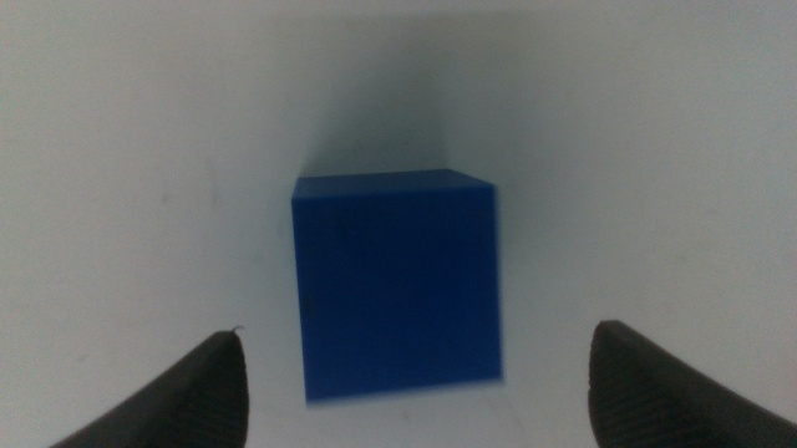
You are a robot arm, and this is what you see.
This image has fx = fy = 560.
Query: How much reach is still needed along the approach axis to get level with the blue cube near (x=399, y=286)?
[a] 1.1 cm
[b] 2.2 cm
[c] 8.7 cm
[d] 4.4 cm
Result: b
